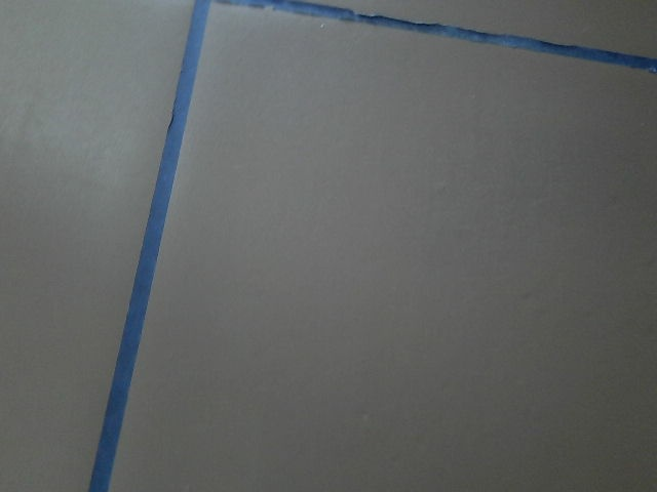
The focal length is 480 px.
Measured from the camera, the surface at (313, 132) is 30.4 cm away.
The distance between the lens and the surface at (351, 94) is 31.1 cm.
Measured from the camera, the surface at (56, 441) is 25.5 cm away.
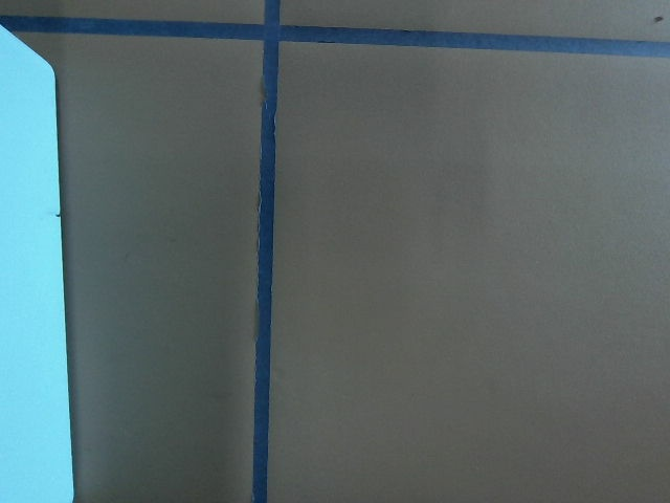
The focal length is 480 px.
Measured from the camera, the surface at (67, 77) is 31.2 cm away.
The distance between the lens and the surface at (16, 129) is 26.4 cm.
Measured from the camera, the surface at (277, 291) is 32.4 cm away.
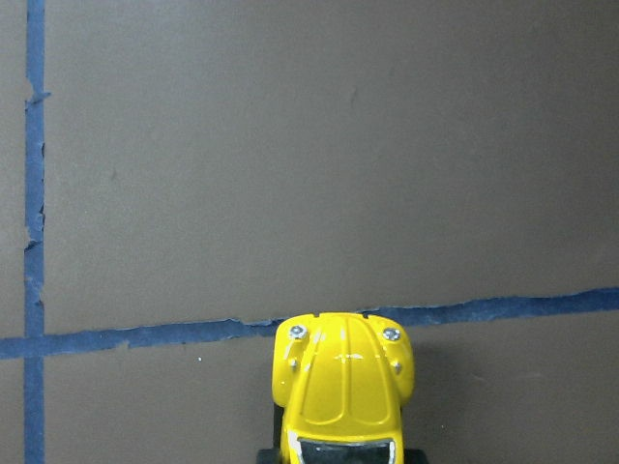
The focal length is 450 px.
Measured from the camera, the surface at (545, 419) is 19.2 cm away.
The distance between the lens and the surface at (206, 309) is 21.1 cm.
Measured from the camera, the surface at (82, 372) is 21.2 cm away.
